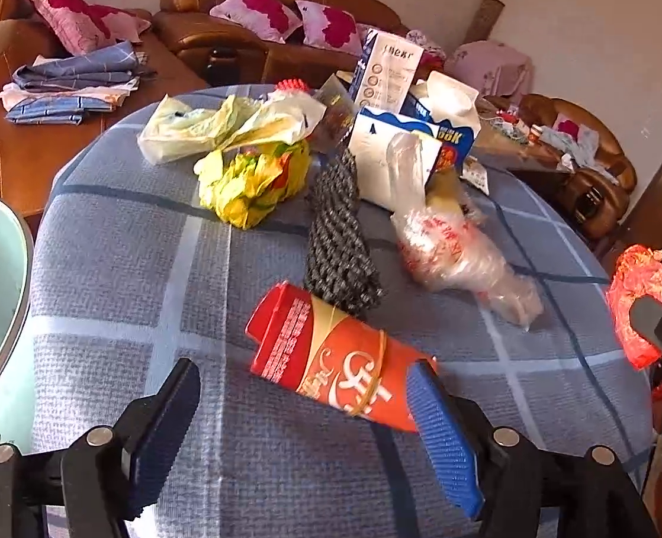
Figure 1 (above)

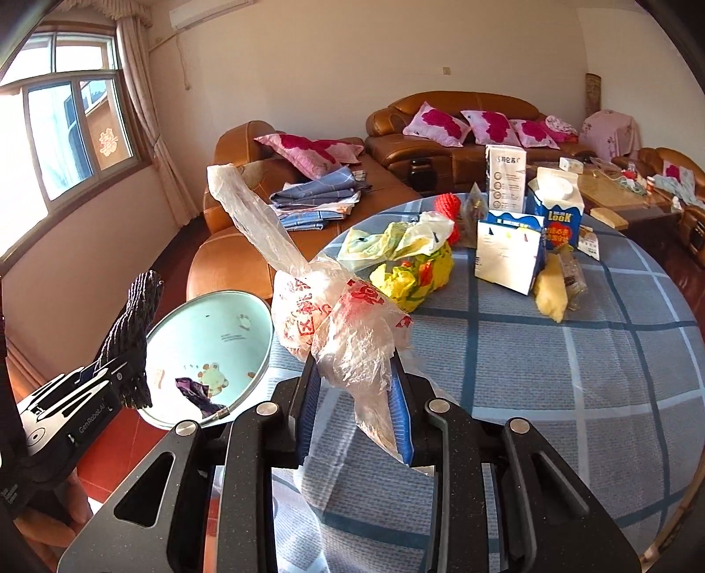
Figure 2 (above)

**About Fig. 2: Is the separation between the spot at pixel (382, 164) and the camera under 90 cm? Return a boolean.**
false

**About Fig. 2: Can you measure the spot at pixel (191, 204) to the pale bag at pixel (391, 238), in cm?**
approx. 272.9 cm

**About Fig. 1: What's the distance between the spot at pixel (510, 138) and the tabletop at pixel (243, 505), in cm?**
approx. 191.2 cm

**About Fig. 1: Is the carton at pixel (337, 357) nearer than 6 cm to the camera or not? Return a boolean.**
false

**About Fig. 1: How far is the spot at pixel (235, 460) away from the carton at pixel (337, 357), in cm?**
approx. 6.1 cm

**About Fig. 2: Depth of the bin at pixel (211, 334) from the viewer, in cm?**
approx. 40.3 cm

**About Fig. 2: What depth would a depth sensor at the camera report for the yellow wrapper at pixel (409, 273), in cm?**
approx. 23.1 cm

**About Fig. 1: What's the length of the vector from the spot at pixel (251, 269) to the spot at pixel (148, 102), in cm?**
approx. 83.4 cm

